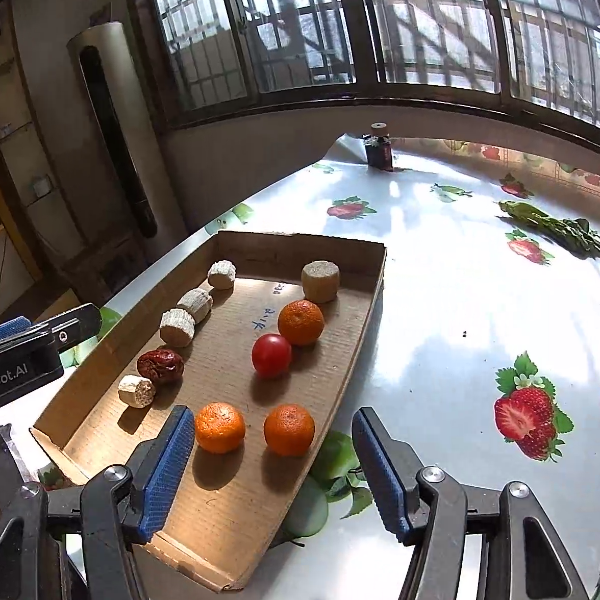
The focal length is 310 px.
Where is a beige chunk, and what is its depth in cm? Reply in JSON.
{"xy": [320, 275], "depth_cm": 26.8}
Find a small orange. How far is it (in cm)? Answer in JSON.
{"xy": [218, 424], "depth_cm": 18.3}
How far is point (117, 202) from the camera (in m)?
1.698
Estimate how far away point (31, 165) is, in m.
1.212
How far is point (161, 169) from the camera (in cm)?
168.7
